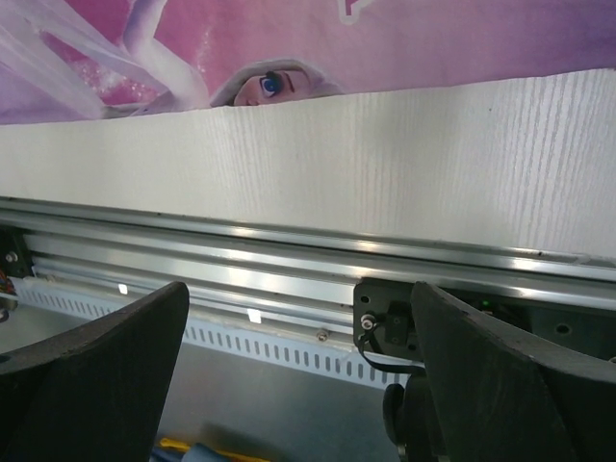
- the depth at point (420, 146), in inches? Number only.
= 9.8
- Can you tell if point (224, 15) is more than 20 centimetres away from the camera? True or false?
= True
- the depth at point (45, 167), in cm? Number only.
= 38.4
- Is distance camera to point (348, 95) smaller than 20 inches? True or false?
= True
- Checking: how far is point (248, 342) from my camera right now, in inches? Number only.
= 15.1
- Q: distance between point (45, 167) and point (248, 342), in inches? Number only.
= 10.8
